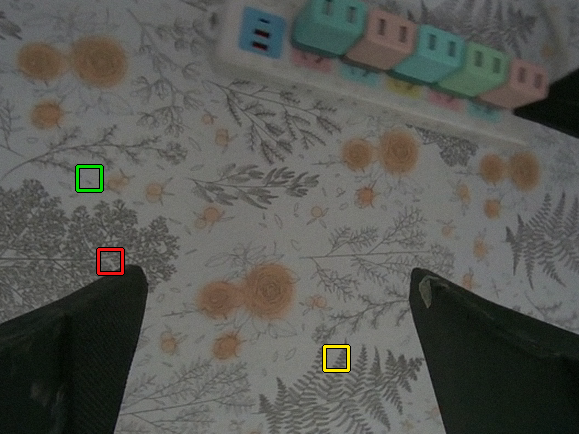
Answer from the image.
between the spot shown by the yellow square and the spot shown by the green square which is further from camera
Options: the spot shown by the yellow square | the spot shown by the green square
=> the spot shown by the yellow square
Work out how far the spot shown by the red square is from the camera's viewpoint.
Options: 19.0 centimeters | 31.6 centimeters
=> 31.6 centimeters
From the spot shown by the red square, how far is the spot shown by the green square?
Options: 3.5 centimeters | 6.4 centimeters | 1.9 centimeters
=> 6.4 centimeters
